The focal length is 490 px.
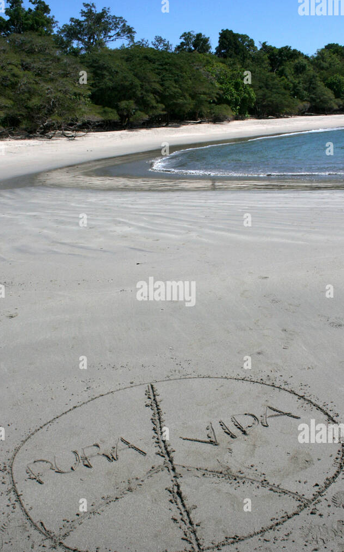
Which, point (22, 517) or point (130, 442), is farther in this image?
point (130, 442)

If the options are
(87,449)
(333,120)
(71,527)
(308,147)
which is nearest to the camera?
(71,527)

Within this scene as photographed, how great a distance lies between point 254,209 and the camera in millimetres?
9317

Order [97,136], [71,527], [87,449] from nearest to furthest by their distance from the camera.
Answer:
[71,527] < [87,449] < [97,136]

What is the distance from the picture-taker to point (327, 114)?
70.9m

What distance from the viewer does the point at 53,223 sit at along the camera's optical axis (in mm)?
8718

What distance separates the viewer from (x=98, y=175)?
58.5 ft

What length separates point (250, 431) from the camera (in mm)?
3155

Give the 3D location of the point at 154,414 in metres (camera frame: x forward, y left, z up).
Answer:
(3.34, 0.12, -0.97)

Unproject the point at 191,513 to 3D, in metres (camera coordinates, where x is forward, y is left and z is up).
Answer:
(2.49, -0.11, -1.26)

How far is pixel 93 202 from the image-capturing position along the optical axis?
11.0 m

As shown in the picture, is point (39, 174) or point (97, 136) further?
point (97, 136)

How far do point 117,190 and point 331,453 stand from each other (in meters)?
11.2

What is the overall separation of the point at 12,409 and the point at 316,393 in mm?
2214

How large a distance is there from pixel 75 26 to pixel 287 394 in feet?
252

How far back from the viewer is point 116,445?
10.0 ft

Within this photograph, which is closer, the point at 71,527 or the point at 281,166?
the point at 71,527

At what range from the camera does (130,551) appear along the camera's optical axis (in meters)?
2.28

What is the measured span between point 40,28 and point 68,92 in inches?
1652

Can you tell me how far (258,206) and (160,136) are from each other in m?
30.5

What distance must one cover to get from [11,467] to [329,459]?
193cm

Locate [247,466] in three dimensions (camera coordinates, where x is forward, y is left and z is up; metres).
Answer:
(2.83, -0.45, -1.14)

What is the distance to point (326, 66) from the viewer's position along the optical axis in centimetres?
8247
